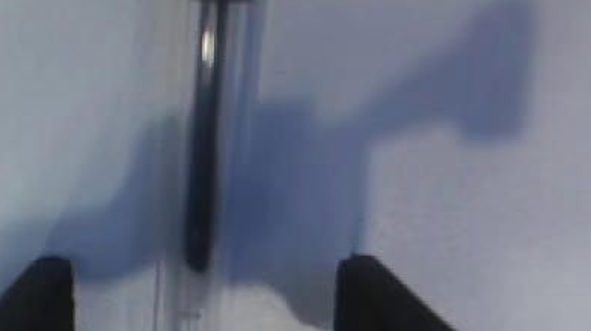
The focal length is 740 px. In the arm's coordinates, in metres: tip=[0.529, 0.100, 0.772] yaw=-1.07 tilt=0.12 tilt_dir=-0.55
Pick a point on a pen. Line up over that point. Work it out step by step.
Pen: pixel (205, 157)
Where the gripper would land: (204, 310)
Offset right in the picture ≈ -0.001 m
Offset up in the picture ≈ 0.027 m
Picture right, in the arm's axes = (cos(yaw), sin(yaw)) = (cos(-1.07), sin(-1.07)) = (0.480, -0.877)
Picture up, in the arm's axes = (-sin(yaw), cos(yaw)) = (0.877, 0.480)
Move = offset right * picture right + offset up * picture up = -0.001 * (0.480, -0.877) + 0.027 * (0.877, 0.480) = (0.023, 0.014) m
New position = tip + move = (0.529, 0.100) + (0.023, 0.014) = (0.552, 0.114) m
Distance to move = sqrt(0.023^2 + 0.014^2) = 0.027 m
Already lined up (within 0.02 m)? 0.027 >= 0.02, so no
